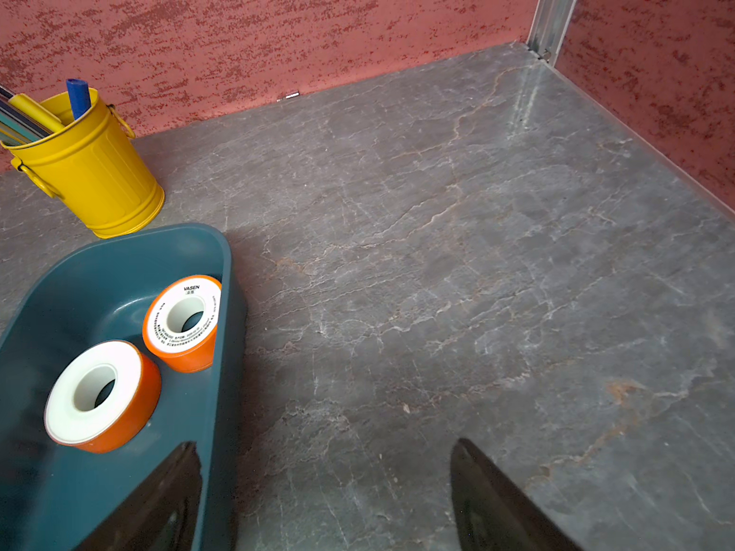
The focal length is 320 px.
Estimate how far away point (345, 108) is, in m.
0.434
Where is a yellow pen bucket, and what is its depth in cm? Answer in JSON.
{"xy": [84, 164], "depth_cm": 30.3}
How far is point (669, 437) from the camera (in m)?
0.178
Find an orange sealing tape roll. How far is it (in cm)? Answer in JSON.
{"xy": [90, 411], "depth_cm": 21.8}
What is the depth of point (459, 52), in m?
0.493
